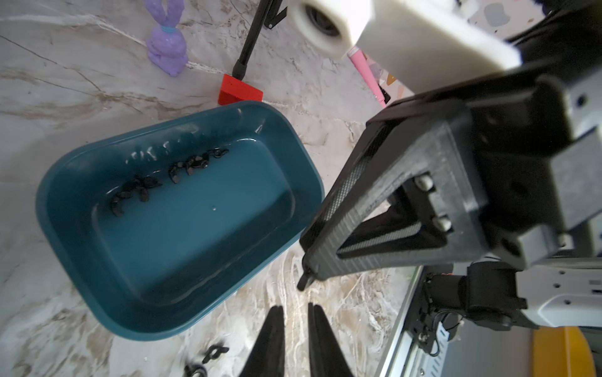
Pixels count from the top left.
Input: I want to know how far the surface at (x=190, y=94) is from the camera.
Output: 289 mm
Input: Now find how far the red block near (x=239, y=91) is from the surface at (x=287, y=132).
Output: 92 mm
Input: In this photo, does the red block near (x=239, y=91) lie less than 100 mm from the point the shot was taken from? Yes or no?
Output: No
Input: The surface at (x=182, y=323) is how far from the surface at (x=477, y=33)?
Output: 237 mm
Input: From where the camera sits, does the surface at (x=477, y=33) lie nearer than the surface at (x=287, y=132)? Yes or no?
Output: Yes
